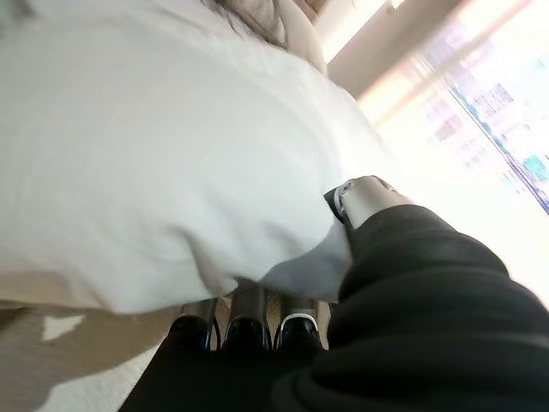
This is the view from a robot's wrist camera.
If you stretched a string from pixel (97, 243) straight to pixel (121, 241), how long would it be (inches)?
0.3 inches
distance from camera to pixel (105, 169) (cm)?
9.0 centimetres
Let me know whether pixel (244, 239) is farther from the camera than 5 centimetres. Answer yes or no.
yes
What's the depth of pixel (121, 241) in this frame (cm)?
9.2 centimetres
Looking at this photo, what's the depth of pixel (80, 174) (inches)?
3.5 inches
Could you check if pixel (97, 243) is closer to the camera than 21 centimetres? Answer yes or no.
yes
